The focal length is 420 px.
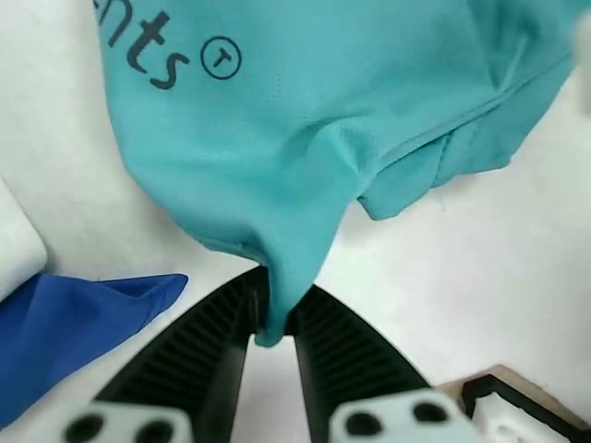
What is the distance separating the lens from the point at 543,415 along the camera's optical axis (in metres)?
0.196

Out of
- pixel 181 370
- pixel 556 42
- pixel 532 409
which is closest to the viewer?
pixel 181 370

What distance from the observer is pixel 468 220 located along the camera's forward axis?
171 mm

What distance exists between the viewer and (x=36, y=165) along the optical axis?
173 millimetres

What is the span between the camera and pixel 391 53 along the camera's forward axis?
0.145m

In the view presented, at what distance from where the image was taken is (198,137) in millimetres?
151

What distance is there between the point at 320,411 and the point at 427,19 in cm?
12.6

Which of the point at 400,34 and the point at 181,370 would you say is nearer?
the point at 181,370

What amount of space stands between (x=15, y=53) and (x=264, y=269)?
0.127 m

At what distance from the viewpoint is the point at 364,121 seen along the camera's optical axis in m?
0.146

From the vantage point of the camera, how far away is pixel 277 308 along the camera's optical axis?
0.120 m

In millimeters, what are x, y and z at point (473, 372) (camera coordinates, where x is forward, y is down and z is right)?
(194, 72, 86)

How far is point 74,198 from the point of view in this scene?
0.176m

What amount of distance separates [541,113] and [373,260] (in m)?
0.082

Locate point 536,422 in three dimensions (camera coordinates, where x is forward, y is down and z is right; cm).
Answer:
(19.1, 9.4, 11.5)

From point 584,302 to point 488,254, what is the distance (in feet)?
0.163

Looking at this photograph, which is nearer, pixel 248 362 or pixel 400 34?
pixel 400 34
